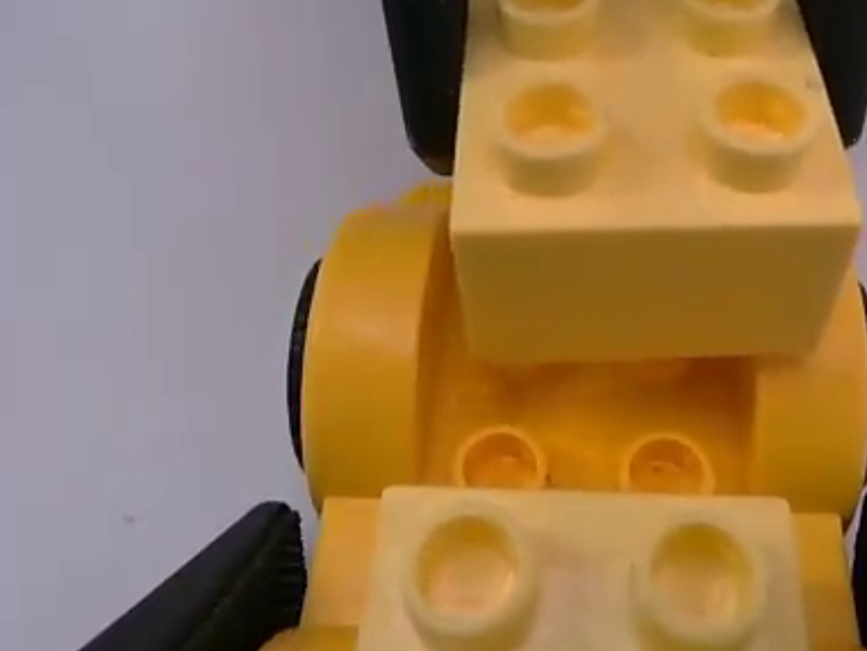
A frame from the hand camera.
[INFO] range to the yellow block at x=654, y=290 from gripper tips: 0.038m
